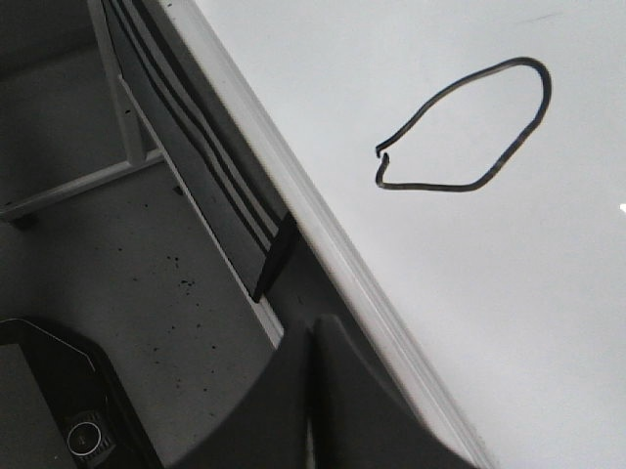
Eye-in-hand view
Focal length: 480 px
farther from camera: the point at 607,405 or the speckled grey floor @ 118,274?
speckled grey floor @ 118,274
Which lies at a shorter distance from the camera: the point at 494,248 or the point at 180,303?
point at 494,248
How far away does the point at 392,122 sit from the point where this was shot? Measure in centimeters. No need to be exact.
23
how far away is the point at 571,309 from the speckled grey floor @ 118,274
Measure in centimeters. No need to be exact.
105
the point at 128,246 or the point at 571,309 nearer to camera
point at 571,309
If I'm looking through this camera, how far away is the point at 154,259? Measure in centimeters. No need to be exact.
112
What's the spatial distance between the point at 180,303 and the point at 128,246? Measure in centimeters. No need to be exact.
18
